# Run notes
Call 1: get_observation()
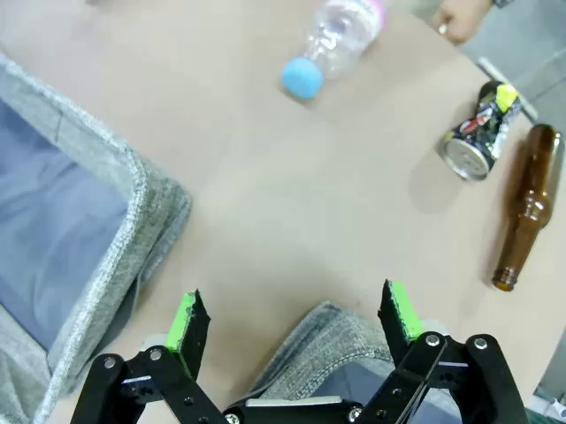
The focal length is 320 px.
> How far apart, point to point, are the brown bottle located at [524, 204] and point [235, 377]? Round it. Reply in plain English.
My estimate is 31 cm.
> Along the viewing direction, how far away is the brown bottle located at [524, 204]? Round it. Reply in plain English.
Approximately 26 cm.
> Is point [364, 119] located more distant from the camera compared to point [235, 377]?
yes
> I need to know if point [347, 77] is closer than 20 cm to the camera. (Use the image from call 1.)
no
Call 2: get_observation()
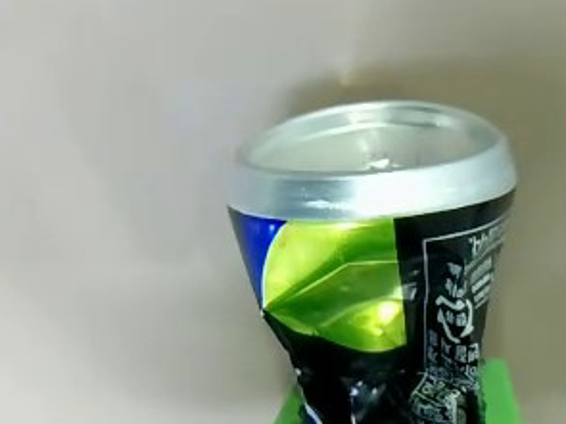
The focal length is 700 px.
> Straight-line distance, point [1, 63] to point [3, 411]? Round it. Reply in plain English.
The distance is about 10 cm.
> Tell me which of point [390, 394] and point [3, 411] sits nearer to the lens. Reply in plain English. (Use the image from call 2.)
Point [390, 394].
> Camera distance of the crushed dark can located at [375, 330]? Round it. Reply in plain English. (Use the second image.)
Depth: 11 cm.
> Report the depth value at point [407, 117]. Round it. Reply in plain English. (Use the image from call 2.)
The depth is 11 cm.
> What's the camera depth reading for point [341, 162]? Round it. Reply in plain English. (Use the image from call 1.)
Maybe 27 cm.
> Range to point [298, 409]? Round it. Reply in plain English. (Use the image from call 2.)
Maybe 13 cm.
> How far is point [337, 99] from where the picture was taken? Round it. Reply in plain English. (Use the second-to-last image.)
Roughly 27 cm.
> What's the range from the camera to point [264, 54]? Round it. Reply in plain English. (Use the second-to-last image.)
The depth is 27 cm.
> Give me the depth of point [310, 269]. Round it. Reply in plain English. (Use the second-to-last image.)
Its depth is about 26 cm.
